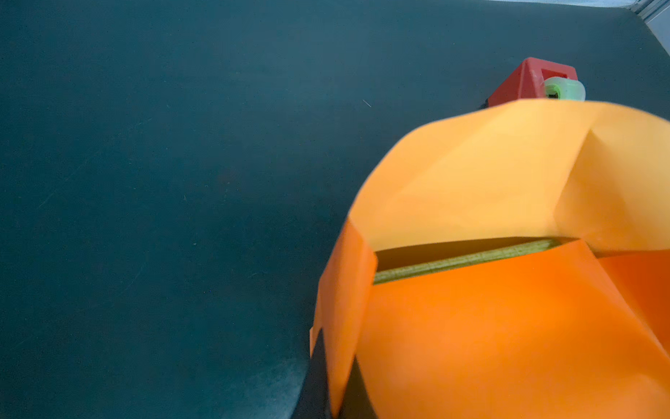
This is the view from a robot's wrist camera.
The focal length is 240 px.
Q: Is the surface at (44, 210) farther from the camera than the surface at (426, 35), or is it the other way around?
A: the surface at (426, 35)
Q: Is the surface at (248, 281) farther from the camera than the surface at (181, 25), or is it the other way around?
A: the surface at (181, 25)
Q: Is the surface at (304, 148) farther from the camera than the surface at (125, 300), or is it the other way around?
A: the surface at (304, 148)
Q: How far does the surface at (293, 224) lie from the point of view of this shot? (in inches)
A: roughly 9.6 inches
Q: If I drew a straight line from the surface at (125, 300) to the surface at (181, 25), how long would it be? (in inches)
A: roughly 12.5 inches
